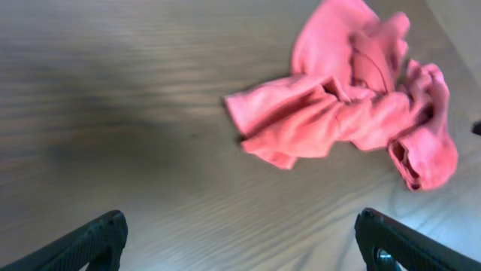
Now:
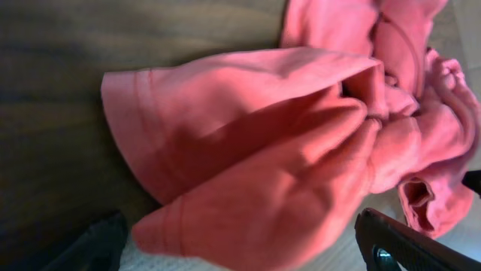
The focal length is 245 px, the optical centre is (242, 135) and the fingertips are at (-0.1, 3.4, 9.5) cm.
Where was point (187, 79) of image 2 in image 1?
[252, 93]
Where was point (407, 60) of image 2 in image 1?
[373, 72]
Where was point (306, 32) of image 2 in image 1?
[305, 67]
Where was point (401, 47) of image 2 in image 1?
[368, 65]
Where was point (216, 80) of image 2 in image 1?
[262, 93]
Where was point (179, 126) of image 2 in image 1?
[254, 111]
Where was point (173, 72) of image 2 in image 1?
[245, 92]
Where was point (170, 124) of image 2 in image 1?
[250, 111]
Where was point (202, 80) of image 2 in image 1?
[257, 94]
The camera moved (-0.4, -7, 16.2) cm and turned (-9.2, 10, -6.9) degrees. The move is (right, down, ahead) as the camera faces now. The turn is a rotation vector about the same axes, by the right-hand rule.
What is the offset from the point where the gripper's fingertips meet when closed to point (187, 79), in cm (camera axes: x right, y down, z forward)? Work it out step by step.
Same point in image 1: (252, 93)
Lens distortion: small
Without the rotation = (252, 93) rotated by (9.2, -10, 6.9) degrees = (216, 50)
Disparity in x = 216 - 187 = 29 px
Pixels from centre = 216 - 242 = -26 px
Depth = (focal length · move right - pixels from centre · move ahead) / disparity = (245 · (-0.4) - (-26) · 16.2) / 29 = (-98 - (-421.2)) / 29 = 323.2 / 29 = 11.1 cm
Right of the camera = (x - centre x) · depth / focal length = (187 - 242) · 11.1 / 245 = -2.5 cm
Down from the camera = (y - centre y) · depth / focal length = (79 - 135) · 11.1 / 245 = -2.5 cm
Offset = (right, down, depth) - fingertips = (-2.5, -2.5, 11.1) - (-0.1, 3.4, 9.5) = (-2.4, -5.9, 1.6) cm
Between the fingers? no
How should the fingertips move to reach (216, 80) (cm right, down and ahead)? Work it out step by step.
Same point in image 1: (262, 93)
Lens distortion: small
Without the rotation = (262, 93) rotated by (9.2, -10, 6.9) degrees = (227, 51)
Disparity in y = 51 - 80 = -29 px
Pixels from centre = 51 - 135 = -84 px
Depth = (focal length · move down - pixels from centre · move ahead) / disparity = (245 · (-7) - (-84) · 16.2) / (-29) = (-1715 - (-1360.8)) / (-29) = -354.2 / (-29) = 12.2 cm
Right of the camera = (x - centre x) · depth / focal length = (216 - 242) · 12.2 / 245 = -1.3 cm
Down from the camera = (y - centre y) · depth / focal length = (80 - 135) · 12.2 / 245 = -2.7 cm
Offset = (right, down, depth) - fingertips = (-1.3, -2.7, 12.2) - (-0.1, 3.4, 9.5) = (-1.2, -6.1, 2.7) cm
Between the fingers? no
